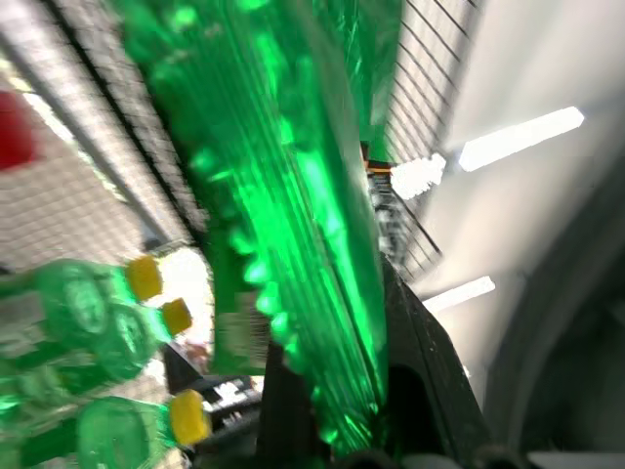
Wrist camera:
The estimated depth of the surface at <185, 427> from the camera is 23.3 centimetres.
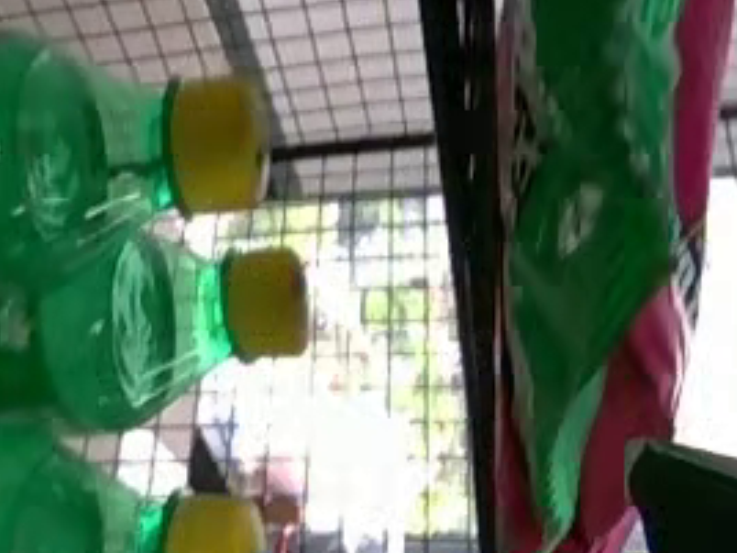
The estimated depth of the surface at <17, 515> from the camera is 22.2 centimetres.
